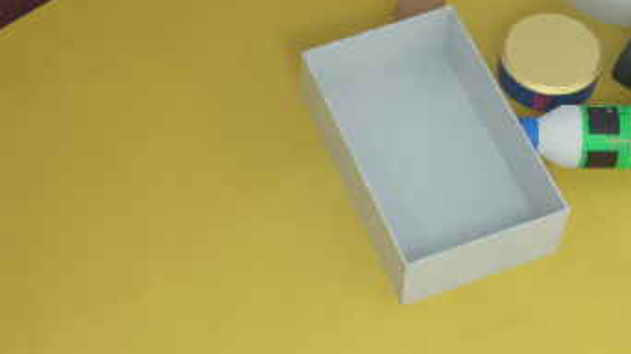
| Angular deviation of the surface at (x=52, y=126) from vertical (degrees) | 90° |
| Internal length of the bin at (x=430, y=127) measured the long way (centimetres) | 20.8 cm |
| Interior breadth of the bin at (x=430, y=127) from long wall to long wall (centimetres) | 12.9 cm |
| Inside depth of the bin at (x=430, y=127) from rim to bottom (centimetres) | 6.3 cm |
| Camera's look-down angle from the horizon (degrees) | 58° |
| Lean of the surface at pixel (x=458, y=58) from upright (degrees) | 1° |
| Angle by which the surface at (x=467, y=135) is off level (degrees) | 0° |
